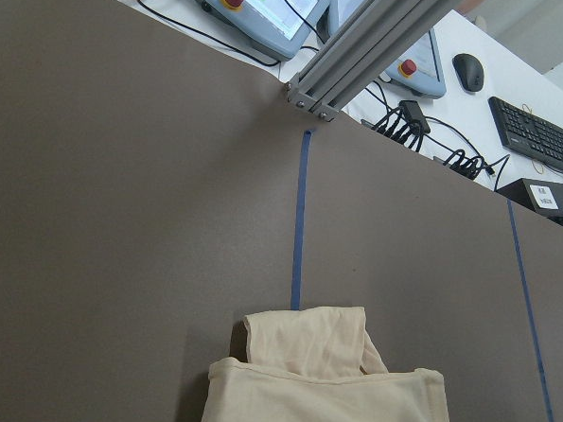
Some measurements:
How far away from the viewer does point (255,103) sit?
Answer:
49.8 cm.
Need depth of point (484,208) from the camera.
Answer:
66.6 cm.
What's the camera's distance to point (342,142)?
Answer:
55.2 cm.
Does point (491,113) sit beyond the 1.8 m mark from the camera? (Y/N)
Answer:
N.
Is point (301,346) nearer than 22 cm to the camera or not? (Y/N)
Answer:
N.
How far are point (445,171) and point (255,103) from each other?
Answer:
31.7 cm.
